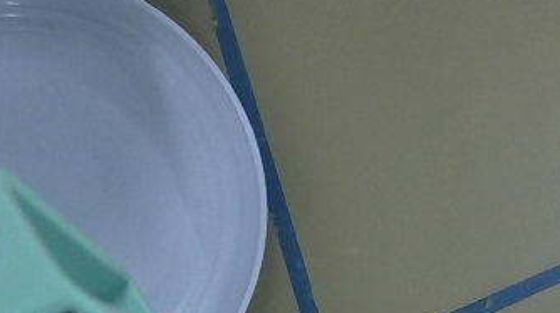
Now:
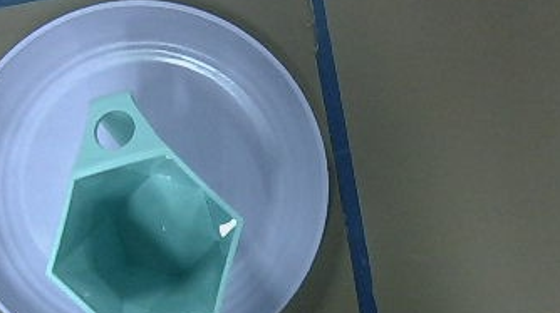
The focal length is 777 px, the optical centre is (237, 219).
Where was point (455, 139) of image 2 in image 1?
[372, 115]
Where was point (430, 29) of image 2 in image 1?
out of view
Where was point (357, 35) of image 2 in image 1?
[259, 7]
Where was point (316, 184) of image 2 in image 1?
[247, 177]
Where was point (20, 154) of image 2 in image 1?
out of view
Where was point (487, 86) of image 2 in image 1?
[394, 55]
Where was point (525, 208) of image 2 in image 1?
[447, 182]
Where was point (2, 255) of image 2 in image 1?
out of view
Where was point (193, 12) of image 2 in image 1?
out of view
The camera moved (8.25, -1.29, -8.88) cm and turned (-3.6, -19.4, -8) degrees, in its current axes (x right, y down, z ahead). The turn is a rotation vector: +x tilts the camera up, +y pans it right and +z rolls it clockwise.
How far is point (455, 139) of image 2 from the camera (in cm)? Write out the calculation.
Same point in image 1: (372, 115)
Lens distortion: small
Without the rotation = (372, 115) rotated by (3.6, 19.4, 8) degrees = (695, 90)
Shift in x = 695 − 455 = 240 px
Pixels from centre = 695 − 237 = 458 px
Depth = (focal length × move right − pixels from centre × move ahead) ÷ shift = (777 × 8.25 − 458 × (-8.88)) ÷ 240 = (6410.25 − (-4067.04)) ÷ 240 = 10477.29 ÷ 240 = 43.7 cm
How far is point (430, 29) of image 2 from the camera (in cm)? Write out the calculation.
Same point in image 1: out of view, so can't triangulate
Estimated depth ≈ 43.3 cm
